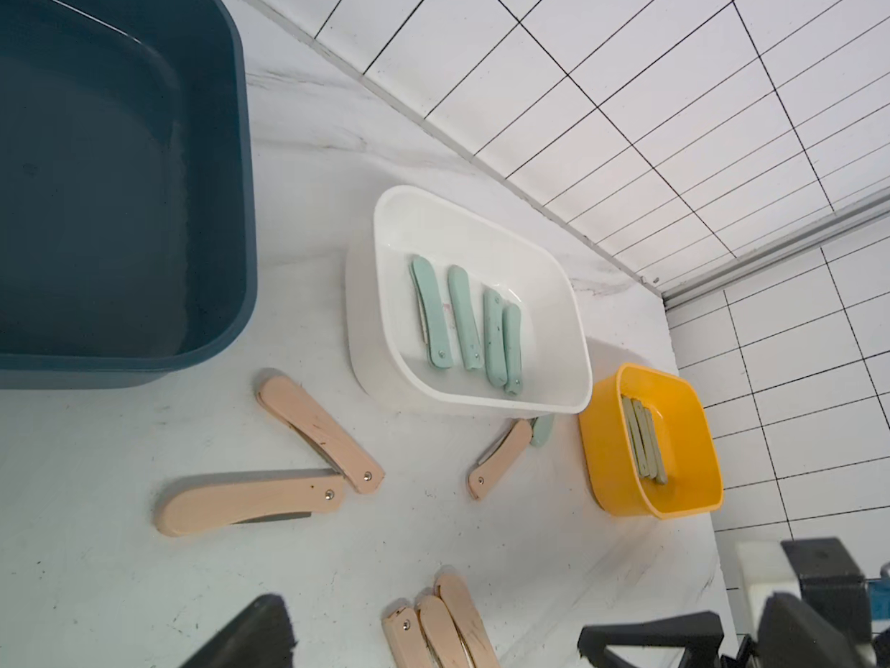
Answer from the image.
The off-center distance of the white rectangular plastic storage box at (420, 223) from the gripper centerline is 79 mm left.
Ignoring sideways offset, the white rectangular plastic storage box is ahead of the fingertips along the tool axis by 347 mm.
